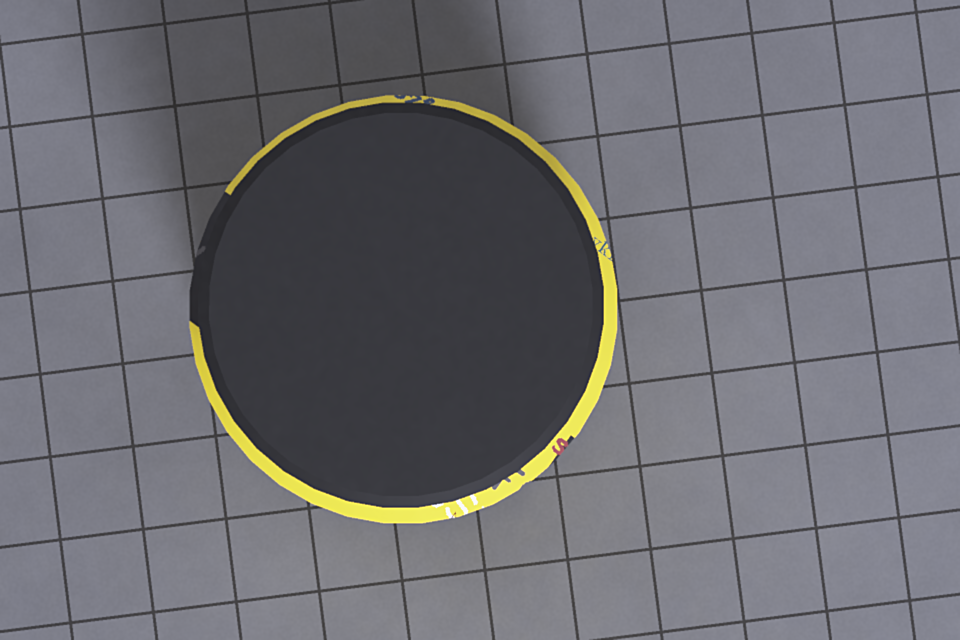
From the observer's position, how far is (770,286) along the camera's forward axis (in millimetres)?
682

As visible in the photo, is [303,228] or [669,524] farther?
[669,524]

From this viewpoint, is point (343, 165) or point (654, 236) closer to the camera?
point (343, 165)

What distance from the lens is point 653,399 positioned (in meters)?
0.681

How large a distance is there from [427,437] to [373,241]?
0.110 feet

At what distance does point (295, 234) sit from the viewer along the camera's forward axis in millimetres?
561

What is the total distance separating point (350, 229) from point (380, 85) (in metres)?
0.126

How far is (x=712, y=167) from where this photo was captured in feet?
2.239

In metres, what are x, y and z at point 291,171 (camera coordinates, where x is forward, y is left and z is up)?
(0.562, 0.031, 0.025)

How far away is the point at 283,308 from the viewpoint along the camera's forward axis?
0.561 m

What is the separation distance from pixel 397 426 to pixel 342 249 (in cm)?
3.1

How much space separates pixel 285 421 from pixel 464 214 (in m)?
0.045

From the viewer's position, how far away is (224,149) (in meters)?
0.683

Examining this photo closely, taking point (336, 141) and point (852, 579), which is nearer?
point (336, 141)

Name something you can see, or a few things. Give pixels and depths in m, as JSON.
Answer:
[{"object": "jar", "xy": [403, 309], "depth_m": 0.561}]

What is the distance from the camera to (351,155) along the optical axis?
22.11 inches

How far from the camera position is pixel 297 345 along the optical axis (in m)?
0.561

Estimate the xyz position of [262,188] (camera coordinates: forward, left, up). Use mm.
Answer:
(562, 36, 22)
